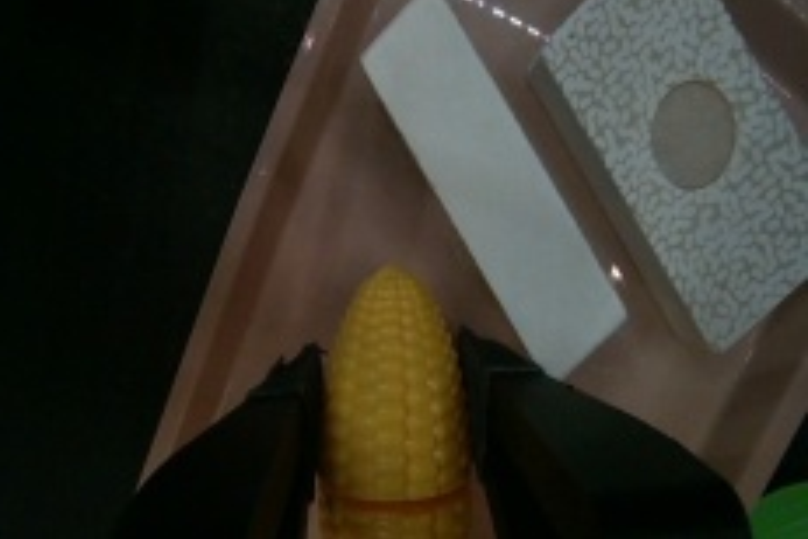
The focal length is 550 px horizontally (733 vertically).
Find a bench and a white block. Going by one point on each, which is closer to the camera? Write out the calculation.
Bench: at (89, 99), depth: about 17.7 cm
White block: at (505, 162), depth: about 13.1 cm
Depths: 13.1 < 17.7
Closer: white block
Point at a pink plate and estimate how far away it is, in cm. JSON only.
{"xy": [264, 274], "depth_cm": 16.7}
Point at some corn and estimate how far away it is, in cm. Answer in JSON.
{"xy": [393, 456], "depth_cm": 11.9}
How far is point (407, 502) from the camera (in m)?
0.12
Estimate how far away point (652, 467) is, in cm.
8.0
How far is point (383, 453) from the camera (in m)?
0.12
